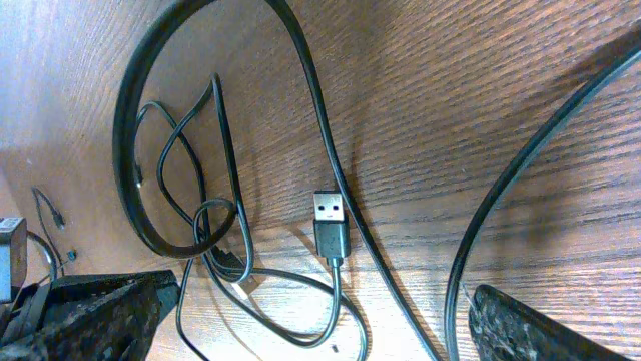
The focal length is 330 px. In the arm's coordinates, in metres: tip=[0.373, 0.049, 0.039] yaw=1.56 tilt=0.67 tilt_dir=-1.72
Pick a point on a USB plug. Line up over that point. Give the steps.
USB plug: at (331, 226)
Spot straight below the gripper: (392, 234)
Gap right in the image ~ -0.026 m
Gap up in the image ~ -0.002 m
Image right, in the arm's axes = (cos(yaw), sin(yaw)) = (cos(1.56), sin(1.56)) = (0.011, 1.000)
Image up, in the arm's axes = (-sin(yaw), cos(yaw)) = (-1.000, 0.011)
Move = gap right * image right + gap up * image up = -0.026 * (0.011, 1.000) + (-0.002) * (-1.000, 0.011) = (0.002, -0.026) m
New position = tip + move = (0.373, 0.049) + (0.002, -0.026) = (0.375, 0.023) m
Distance to move = sqrt(0.002**2 + (-0.026)**2) = 0.026 m
Lined up before moving (within 0.02 m)? 0.026 >= 0.02, so no
